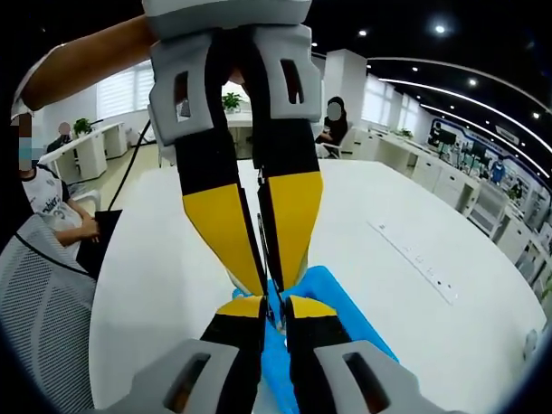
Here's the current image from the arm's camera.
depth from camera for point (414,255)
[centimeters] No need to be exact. 33 centimeters
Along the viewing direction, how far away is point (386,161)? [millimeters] 2745 millimeters
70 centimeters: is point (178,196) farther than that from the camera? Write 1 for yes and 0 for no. 0
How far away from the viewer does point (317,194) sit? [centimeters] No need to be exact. 7 centimeters
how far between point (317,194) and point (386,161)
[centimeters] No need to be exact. 333 centimeters
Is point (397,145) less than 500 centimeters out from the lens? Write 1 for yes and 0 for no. 1
